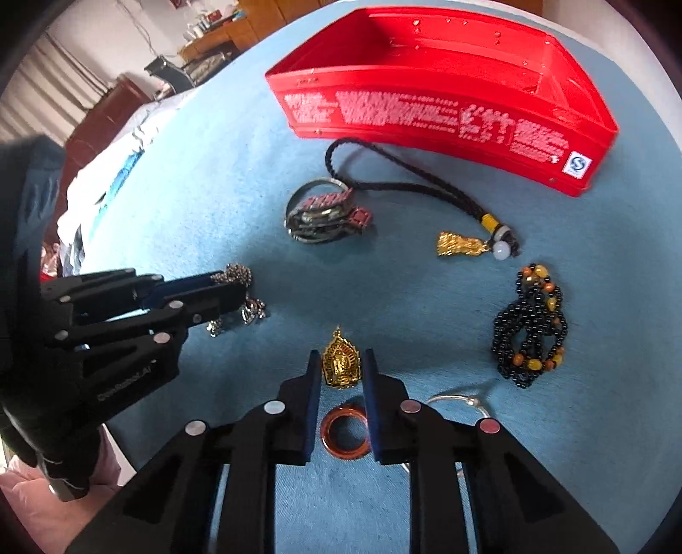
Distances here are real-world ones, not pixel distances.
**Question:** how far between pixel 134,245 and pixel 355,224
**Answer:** Estimated: 24.8 cm.

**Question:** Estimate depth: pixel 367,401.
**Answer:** I'd say 8.6 cm.

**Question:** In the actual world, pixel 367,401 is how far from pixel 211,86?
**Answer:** Just about 55.4 cm.

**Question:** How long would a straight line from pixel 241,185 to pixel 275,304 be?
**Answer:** roughly 11.3 cm

